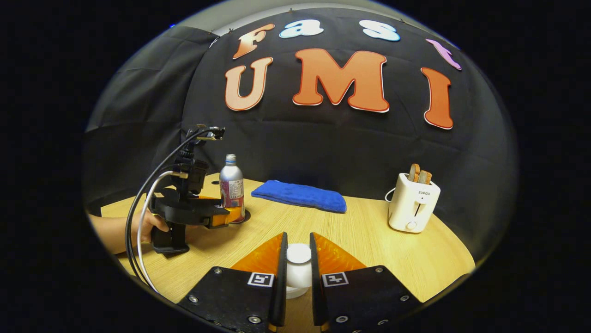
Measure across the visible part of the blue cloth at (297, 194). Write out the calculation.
Real size ≈ 35.4 cm
Edge pixels: (257, 187), (346, 203)
Apparent size = √((346 - 257)² + (203 - 187)²) = 90 px
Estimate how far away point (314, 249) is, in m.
0.112
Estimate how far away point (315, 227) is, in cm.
38.0
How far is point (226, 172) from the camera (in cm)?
33.2
